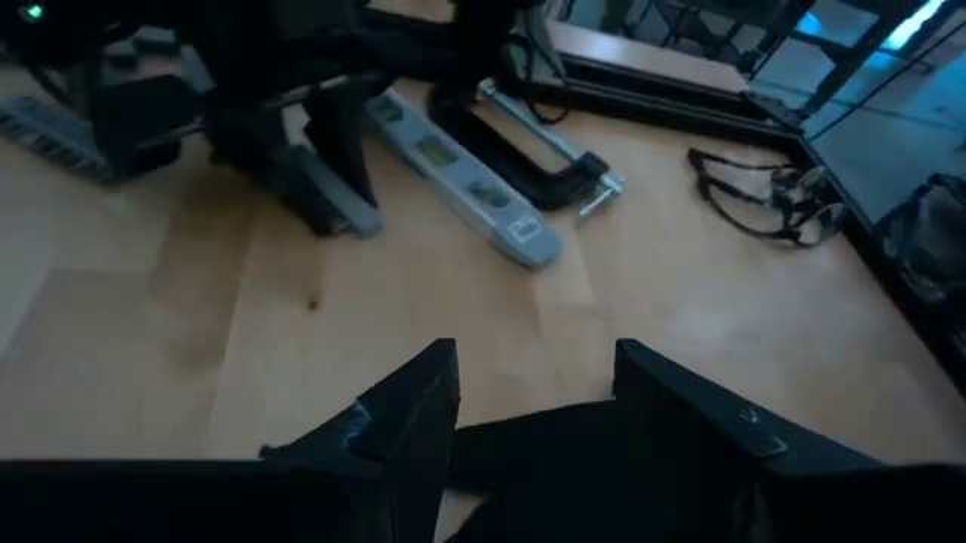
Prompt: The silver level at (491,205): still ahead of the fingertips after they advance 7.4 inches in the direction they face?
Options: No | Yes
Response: Yes

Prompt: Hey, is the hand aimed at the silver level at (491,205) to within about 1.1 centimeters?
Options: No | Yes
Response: No

